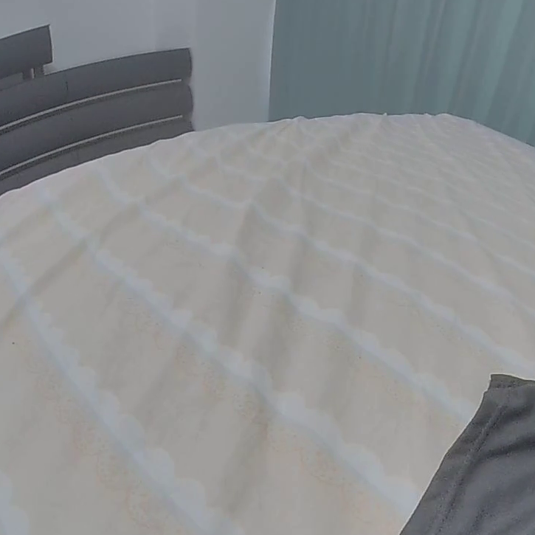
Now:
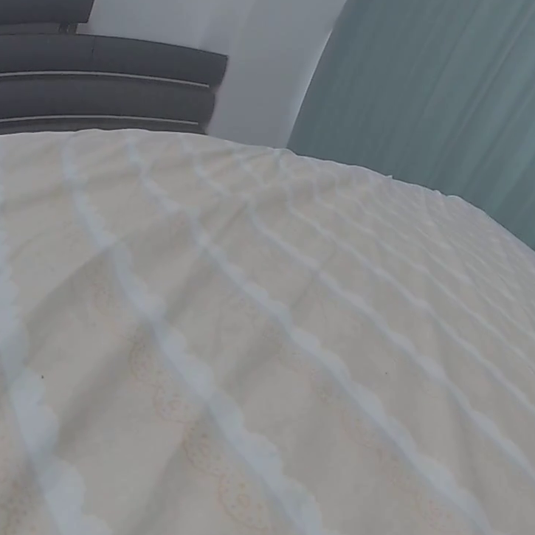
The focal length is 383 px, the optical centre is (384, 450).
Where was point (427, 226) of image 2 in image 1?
[431, 147]
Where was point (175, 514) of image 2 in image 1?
[365, 305]
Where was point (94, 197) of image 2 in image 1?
[203, 183]
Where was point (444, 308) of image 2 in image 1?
[464, 202]
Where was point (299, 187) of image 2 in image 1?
[328, 143]
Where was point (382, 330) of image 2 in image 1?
[429, 221]
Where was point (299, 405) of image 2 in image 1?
[401, 260]
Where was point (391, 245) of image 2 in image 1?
[411, 168]
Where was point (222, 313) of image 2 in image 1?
[336, 227]
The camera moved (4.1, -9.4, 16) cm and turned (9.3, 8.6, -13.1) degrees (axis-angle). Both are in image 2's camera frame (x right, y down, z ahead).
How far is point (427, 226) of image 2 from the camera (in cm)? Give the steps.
Same point in image 1: (431, 147)
Lens distortion: too large to triangulate
Depth ≈ 57.5 cm
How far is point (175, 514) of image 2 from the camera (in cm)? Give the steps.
Same point in image 1: (365, 305)
Lens distortion: too large to triangulate
Depth ≈ 13.1 cm
